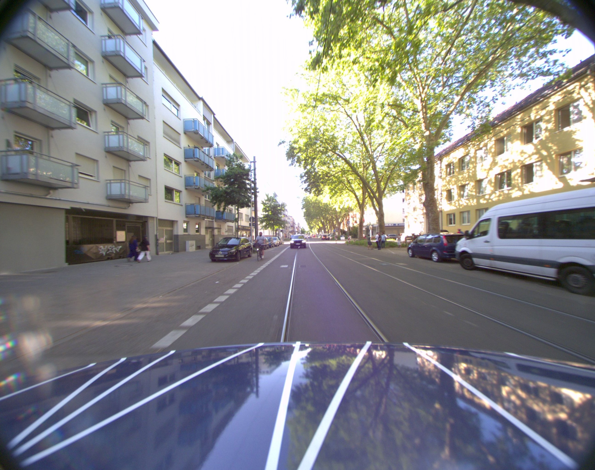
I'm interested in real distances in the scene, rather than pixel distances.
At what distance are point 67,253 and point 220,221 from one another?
16.8 meters

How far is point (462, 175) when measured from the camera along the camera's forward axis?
26826 millimetres

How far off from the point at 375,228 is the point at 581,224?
5639cm

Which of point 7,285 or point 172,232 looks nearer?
point 7,285

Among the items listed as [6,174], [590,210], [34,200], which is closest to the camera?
[590,210]

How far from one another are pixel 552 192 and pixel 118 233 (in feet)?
107

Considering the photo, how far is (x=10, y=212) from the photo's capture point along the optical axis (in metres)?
8.49

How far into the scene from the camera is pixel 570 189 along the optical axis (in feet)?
51.9

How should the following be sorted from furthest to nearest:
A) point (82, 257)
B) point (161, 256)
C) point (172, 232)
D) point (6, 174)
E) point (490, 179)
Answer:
point (490, 179)
point (172, 232)
point (161, 256)
point (82, 257)
point (6, 174)

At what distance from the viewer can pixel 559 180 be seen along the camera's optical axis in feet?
54.2

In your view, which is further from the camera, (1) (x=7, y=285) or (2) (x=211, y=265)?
(2) (x=211, y=265)

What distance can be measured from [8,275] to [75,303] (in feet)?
21.6

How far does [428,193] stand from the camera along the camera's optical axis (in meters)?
15.6

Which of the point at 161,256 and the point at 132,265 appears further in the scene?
the point at 161,256

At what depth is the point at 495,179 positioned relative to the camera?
72.9 feet

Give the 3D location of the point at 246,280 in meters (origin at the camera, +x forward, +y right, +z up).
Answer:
(8.06, -2.02, -1.68)

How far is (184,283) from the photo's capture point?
25.1 ft

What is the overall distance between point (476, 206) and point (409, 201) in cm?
1718

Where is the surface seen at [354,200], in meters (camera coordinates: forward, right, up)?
(47.45, 12.67, 8.29)

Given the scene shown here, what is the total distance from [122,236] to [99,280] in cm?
697

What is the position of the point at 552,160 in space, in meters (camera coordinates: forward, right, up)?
(16.95, 20.61, 6.25)

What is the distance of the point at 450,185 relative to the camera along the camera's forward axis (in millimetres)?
29182

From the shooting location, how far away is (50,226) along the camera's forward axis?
32.0 feet
